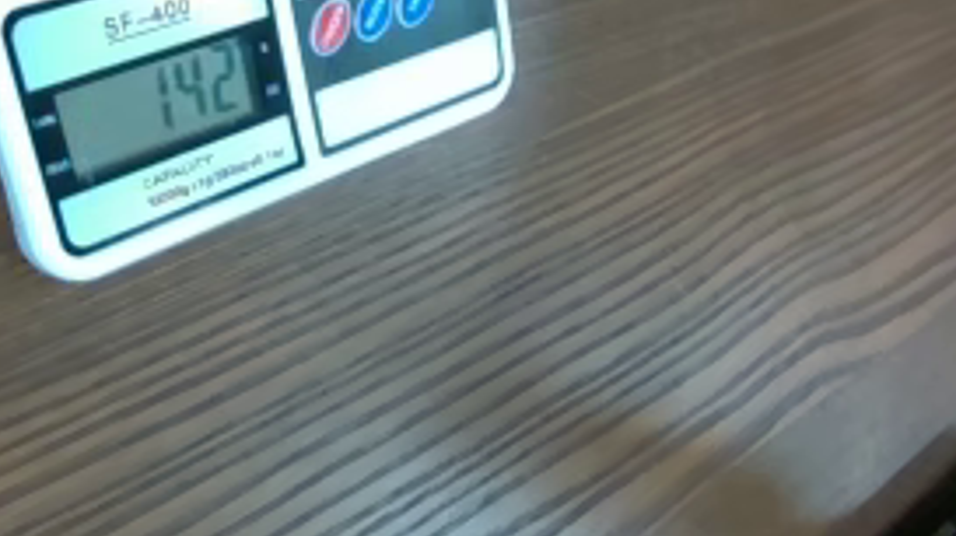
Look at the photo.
Prompt: Give me the depth of the scale. Roughly is fine.
Response: Approximately 265 millimeters

Prompt: How wide is the display from the gripper's point of view? Roughly is fine.
Response: Approximately 20 millimeters

